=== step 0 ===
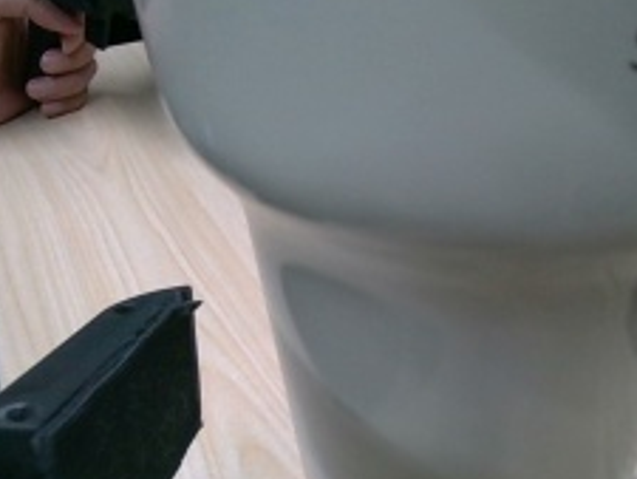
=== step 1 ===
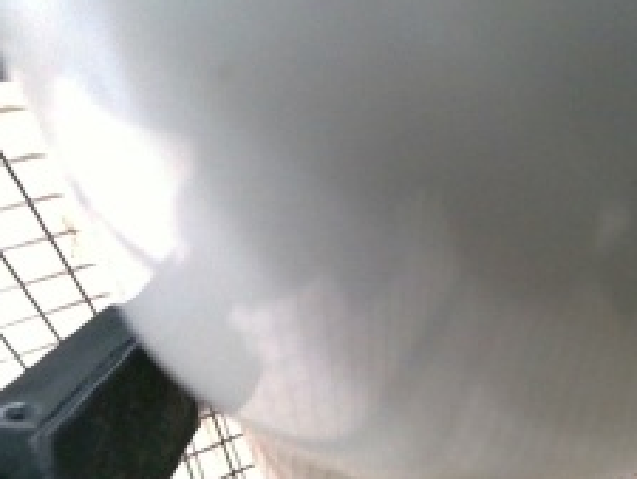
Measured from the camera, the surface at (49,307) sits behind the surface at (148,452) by 21 centimeters.
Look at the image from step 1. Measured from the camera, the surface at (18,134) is 39 centimeters away.
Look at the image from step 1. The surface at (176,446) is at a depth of 9 centimeters.
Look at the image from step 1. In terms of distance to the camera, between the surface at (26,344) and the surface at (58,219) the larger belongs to the surface at (58,219).
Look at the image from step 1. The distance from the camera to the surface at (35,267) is 31 centimeters.
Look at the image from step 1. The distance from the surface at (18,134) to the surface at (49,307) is 15 centimeters.
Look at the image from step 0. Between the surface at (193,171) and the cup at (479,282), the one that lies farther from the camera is the surface at (193,171).
